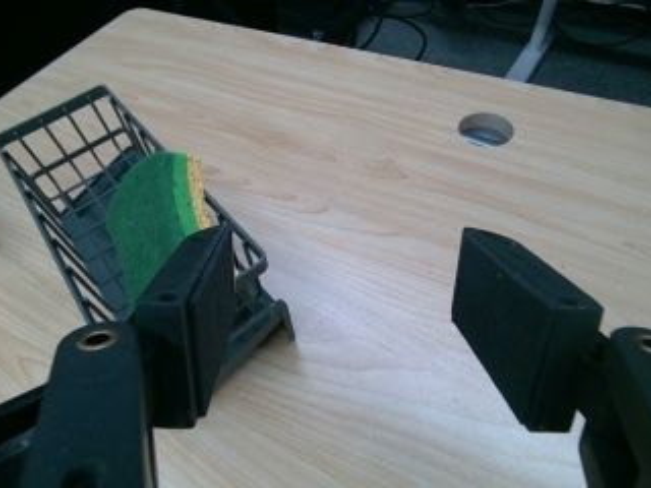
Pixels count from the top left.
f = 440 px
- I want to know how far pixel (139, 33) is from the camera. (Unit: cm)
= 59.8
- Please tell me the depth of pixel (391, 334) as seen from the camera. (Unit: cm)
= 30.7
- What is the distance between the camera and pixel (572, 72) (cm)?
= 149.9
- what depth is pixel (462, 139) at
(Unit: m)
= 0.417
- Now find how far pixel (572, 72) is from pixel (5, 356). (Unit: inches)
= 67.7
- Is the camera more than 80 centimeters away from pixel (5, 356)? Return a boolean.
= false
